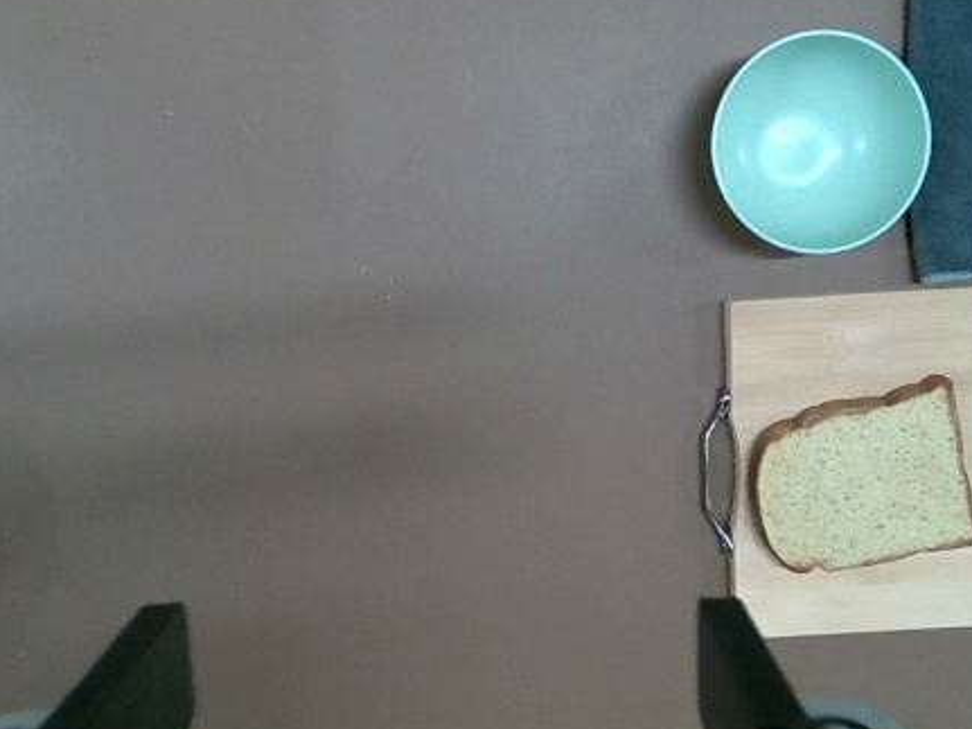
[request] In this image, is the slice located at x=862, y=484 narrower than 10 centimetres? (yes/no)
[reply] no
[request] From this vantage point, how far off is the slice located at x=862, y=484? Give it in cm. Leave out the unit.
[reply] 57.5
